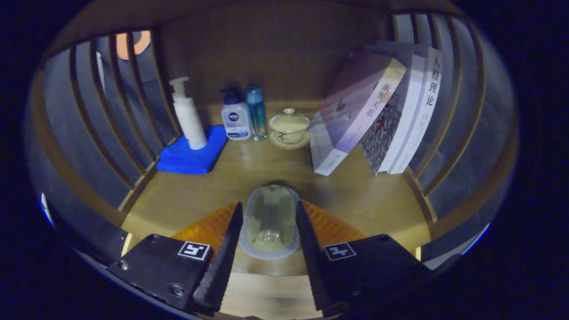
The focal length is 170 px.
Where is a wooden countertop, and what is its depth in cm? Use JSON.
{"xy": [367, 203], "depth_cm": 20.5}
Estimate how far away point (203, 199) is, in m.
0.239
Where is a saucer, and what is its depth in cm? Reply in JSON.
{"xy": [290, 145], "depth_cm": 33.2}
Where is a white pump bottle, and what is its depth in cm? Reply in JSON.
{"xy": [188, 116], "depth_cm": 32.3}
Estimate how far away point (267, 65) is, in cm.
31.4
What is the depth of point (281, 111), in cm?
37.4
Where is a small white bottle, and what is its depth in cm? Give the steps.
Location: (236, 120)
Edges: (221, 117), (249, 112)
Apparent size = √((249 − 221)² + (117 − 112)²) = 28 px
True size ≈ 6.2 cm
Distance = focal length × true size / apparent size = 170 × 6.2 / 28 = 37.6 cm
